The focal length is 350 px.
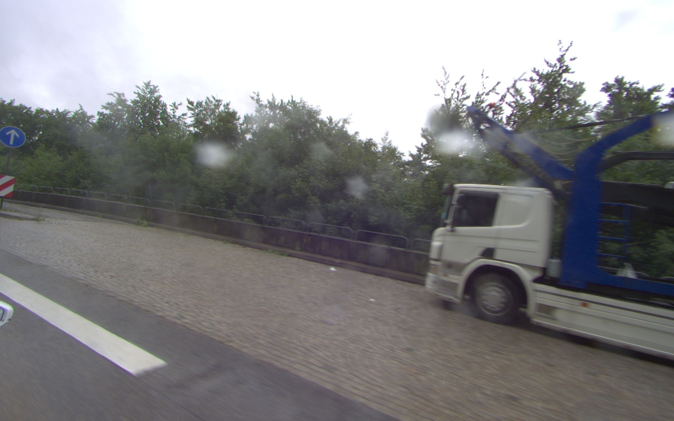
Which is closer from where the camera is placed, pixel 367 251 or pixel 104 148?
pixel 367 251

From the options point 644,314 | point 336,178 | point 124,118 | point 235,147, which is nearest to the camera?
point 644,314

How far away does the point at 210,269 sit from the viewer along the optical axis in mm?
7932

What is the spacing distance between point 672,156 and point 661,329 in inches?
160

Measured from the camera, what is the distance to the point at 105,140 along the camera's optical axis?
39654 millimetres

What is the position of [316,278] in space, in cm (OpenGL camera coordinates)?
(-56, -141, -868)

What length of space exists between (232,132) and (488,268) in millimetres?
27636

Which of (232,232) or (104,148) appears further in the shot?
(104,148)

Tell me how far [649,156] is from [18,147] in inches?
770

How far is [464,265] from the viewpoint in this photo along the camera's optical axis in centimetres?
708

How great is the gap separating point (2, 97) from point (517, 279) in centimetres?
1745

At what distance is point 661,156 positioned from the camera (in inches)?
291

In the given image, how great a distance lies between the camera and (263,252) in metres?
12.8

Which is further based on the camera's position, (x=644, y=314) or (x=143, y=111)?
(x=143, y=111)

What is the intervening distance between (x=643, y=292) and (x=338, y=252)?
8478 mm

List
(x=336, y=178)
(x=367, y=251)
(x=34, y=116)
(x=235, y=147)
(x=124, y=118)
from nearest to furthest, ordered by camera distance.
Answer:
(x=367, y=251), (x=34, y=116), (x=336, y=178), (x=235, y=147), (x=124, y=118)

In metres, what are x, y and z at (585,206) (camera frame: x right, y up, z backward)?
(4.28, 0.23, -6.00)

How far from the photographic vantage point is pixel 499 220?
6.75 m

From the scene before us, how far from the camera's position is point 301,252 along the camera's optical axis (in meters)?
13.0

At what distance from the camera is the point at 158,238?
12.4 meters

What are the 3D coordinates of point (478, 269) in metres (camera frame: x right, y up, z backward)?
(2.76, -0.94, -6.82)

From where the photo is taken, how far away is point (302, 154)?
1985 cm

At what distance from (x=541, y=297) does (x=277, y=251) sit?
29.3 ft
